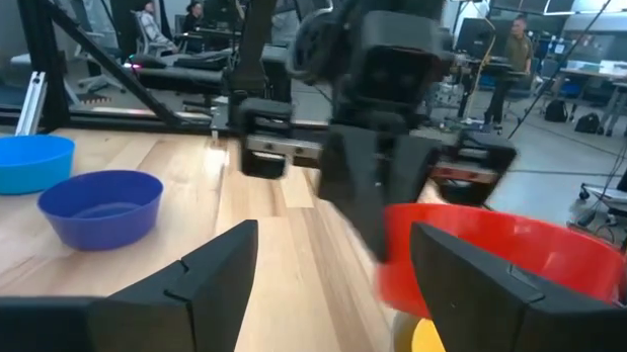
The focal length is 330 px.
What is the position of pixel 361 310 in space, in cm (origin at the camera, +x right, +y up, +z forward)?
(4.7, -13.2, 32.4)

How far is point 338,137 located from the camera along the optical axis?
8.14 inches

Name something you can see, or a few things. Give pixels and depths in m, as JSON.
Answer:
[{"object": "yellow bowl", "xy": [425, 340], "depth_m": 0.252}]

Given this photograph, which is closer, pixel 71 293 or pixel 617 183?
pixel 71 293

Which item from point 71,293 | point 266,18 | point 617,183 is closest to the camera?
point 71,293

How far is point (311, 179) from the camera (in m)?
0.58

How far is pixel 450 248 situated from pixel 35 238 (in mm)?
436

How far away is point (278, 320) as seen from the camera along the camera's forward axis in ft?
0.98

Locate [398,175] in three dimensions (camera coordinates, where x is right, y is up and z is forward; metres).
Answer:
(0.053, 0.000, 0.203)

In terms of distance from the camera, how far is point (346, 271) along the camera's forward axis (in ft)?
1.21

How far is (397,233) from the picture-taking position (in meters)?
0.16

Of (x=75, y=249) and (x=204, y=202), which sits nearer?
(x=75, y=249)

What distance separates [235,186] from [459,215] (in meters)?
0.42

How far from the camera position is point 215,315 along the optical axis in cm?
7.0

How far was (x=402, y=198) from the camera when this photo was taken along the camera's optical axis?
19.5 centimetres

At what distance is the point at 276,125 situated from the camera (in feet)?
0.70

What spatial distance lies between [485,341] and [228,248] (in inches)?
2.39

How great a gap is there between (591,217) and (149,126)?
10.219 ft
